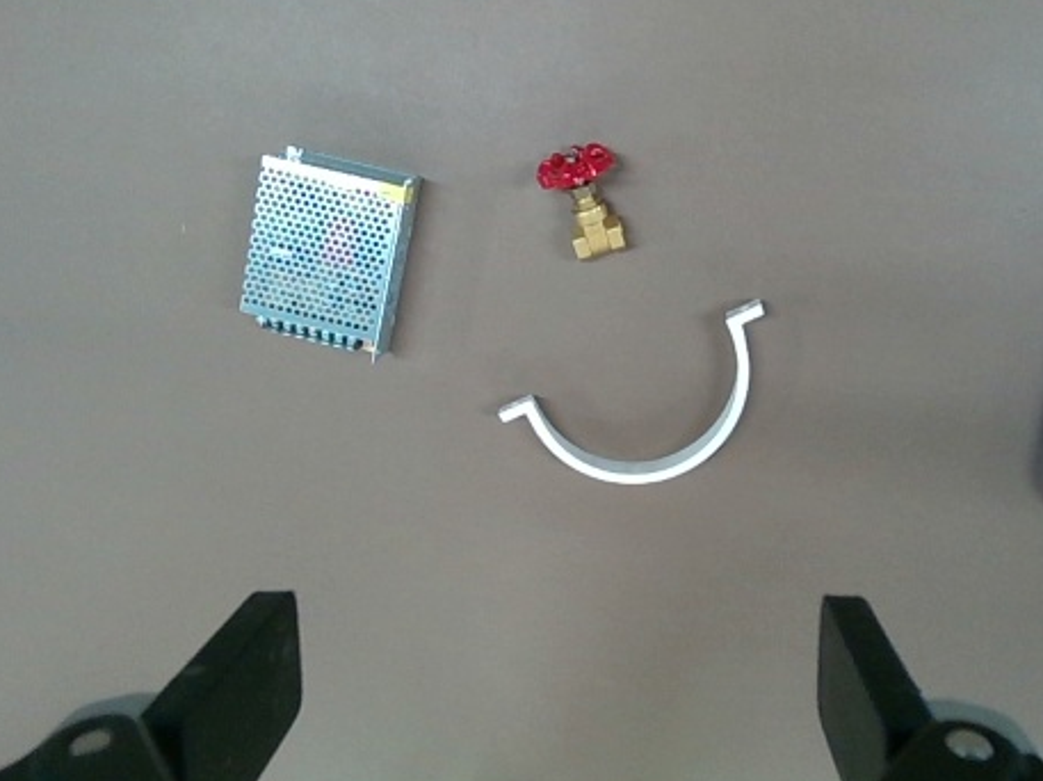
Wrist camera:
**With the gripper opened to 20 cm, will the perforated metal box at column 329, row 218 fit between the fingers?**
Yes.

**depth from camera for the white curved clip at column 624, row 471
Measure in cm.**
63

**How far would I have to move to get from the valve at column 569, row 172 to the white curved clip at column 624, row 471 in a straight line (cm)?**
22

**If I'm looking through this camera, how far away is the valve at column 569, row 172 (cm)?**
57

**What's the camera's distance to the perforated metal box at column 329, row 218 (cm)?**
60

